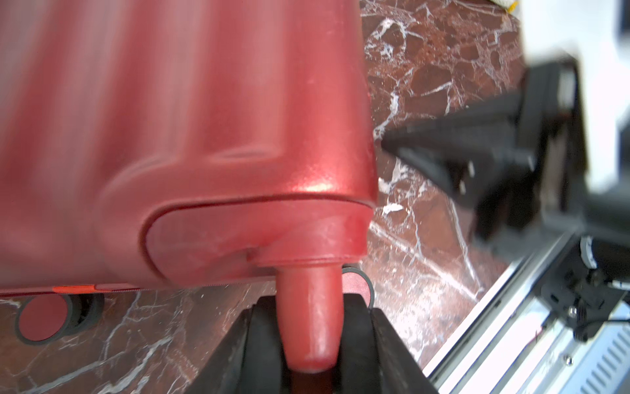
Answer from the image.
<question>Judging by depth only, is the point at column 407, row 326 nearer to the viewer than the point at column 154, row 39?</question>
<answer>Nope.</answer>
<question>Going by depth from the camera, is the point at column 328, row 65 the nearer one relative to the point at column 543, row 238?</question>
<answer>Yep.</answer>
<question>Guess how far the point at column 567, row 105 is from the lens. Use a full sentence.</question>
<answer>The distance between the lens and the point at column 567, row 105 is 0.113 metres.</answer>
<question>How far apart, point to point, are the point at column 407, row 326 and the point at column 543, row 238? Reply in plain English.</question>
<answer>Straight-line distance, the point at column 407, row 326 to the point at column 543, row 238: 0.214 metres.</answer>
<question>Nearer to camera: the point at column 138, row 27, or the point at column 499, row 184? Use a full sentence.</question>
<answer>Of the point at column 138, row 27 and the point at column 499, row 184, the one in front from the camera's view is the point at column 138, row 27.</answer>
